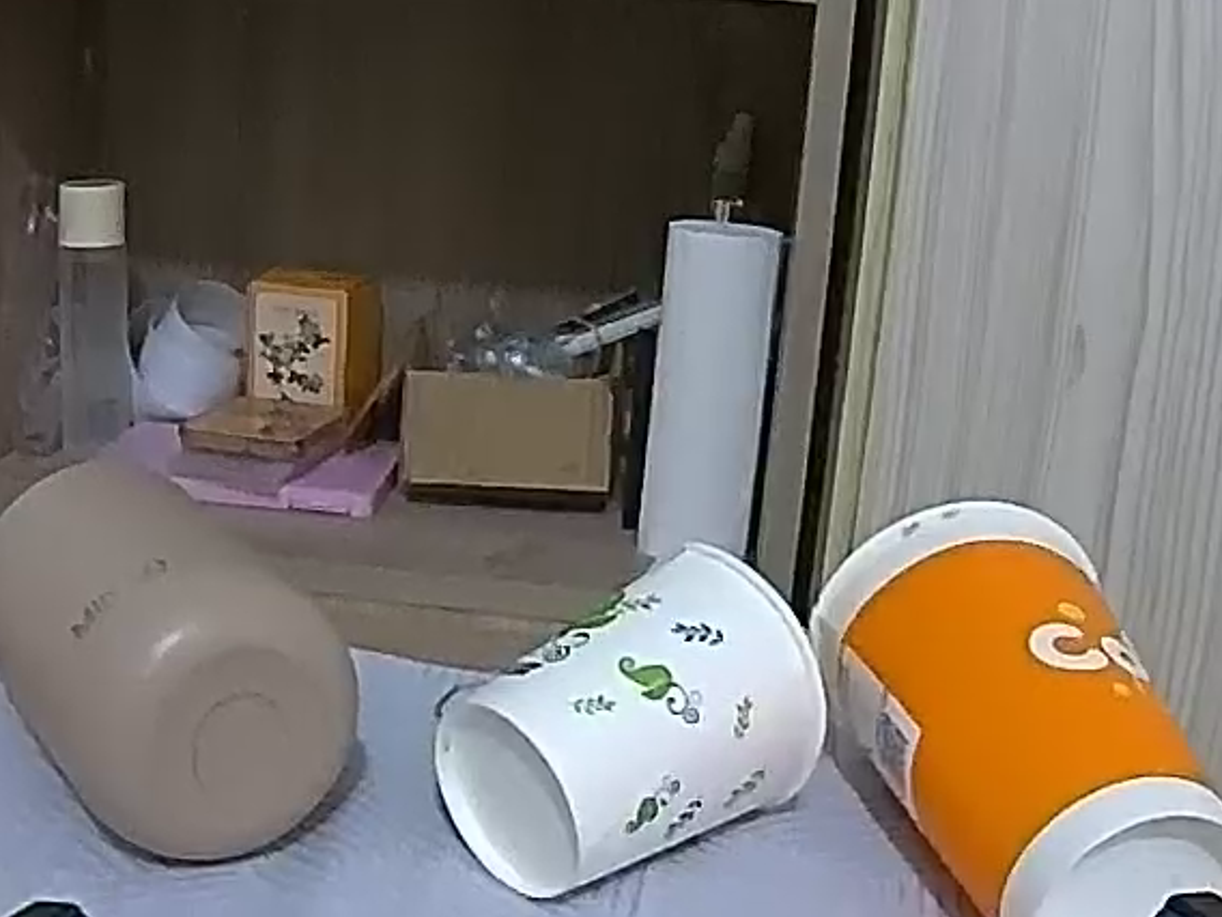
Which is nearer the left edge of the frame, the orange cup near x=977, y=657 or the taupe cup near x=177, y=676? -> the taupe cup
Which way should a virtual pan shift the view, right or left, so that the taupe cup near x=177, y=676 drifts toward the centre? -> left
If you listed the objects in the order a Hebrew reader scans a line, which comes first, the orange cup near x=977, y=657 or the white leaf-print paper cup near x=678, y=715? -> the orange cup
